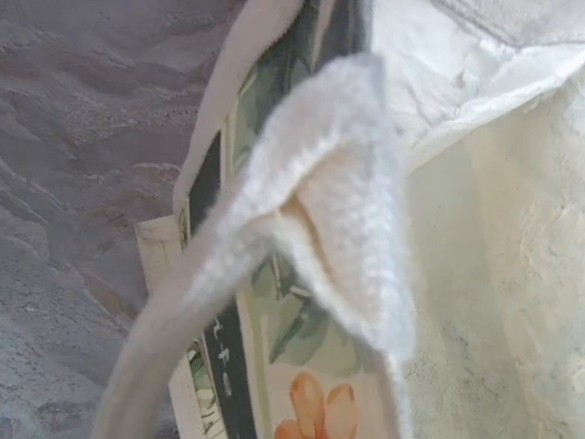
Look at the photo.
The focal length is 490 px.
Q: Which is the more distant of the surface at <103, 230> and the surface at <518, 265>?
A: The surface at <103, 230>.
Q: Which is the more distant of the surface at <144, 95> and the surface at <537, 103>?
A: The surface at <144, 95>.
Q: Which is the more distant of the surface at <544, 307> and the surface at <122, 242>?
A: The surface at <122, 242>.
